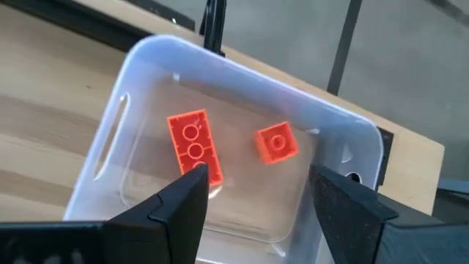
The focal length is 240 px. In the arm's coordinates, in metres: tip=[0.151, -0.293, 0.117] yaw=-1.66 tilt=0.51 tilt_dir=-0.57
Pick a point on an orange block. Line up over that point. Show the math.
Orange block: at (275, 141)
Where the gripper would land: (217, 162)
Offset right in the picture ~ 0.051 m
Offset up in the picture ~ 0.020 m
Picture right, in the arm's axes = (cos(yaw), sin(yaw)) = (cos(-1.66), sin(-1.66)) = (-0.089, -0.996)
Picture up, in the arm's axes = (-sin(yaw), cos(yaw)) = (0.996, -0.089)
Move = offset right * picture right + offset up * picture up = 0.051 * (-0.089, -0.996) + 0.020 * (0.996, -0.089) = (0.015, -0.053) m
Goal = tip + move = (0.151, -0.293) + (0.015, -0.053) = (0.166, -0.346) m
Length of the move = sqrt(0.015**2 + (-0.053)**2) = 0.055 m
Lined up before moving (within 0.02 m)? 0.055 >= 0.02, so no
